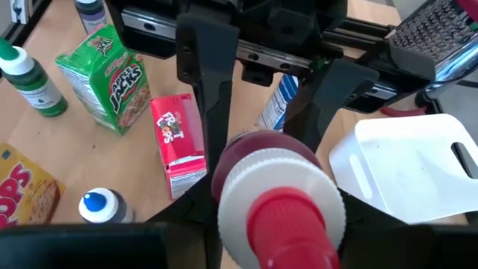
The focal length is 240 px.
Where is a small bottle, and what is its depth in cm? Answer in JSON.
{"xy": [24, 71], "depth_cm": 25.3}
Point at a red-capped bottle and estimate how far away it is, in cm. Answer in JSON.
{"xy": [263, 202], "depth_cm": 4.6}
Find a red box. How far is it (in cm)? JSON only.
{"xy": [176, 119], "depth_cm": 21.7}
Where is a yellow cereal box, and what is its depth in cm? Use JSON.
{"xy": [30, 189], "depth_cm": 22.8}
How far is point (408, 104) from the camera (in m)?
0.46
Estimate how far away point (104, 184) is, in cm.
29.9
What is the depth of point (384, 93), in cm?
15.7
